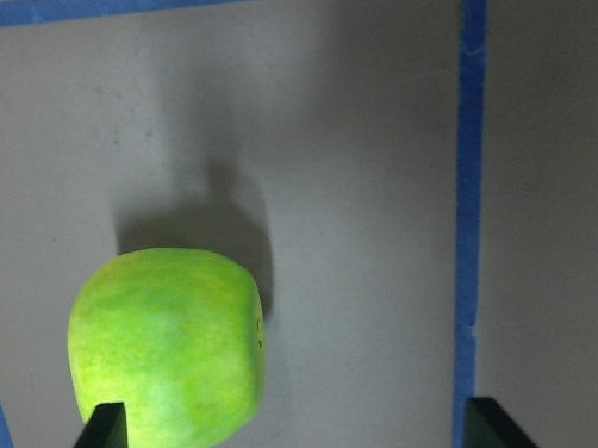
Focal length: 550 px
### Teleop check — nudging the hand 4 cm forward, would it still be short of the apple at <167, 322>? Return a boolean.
false

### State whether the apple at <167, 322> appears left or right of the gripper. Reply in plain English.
Compared with the jaws, the apple at <167, 322> is off to the left.

